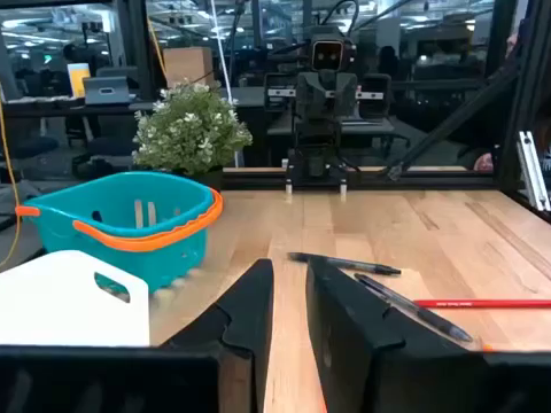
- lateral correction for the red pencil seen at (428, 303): right by 16.8 cm
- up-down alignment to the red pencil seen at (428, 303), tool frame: down by 16.7 cm
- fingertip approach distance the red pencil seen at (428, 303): 23.4 cm
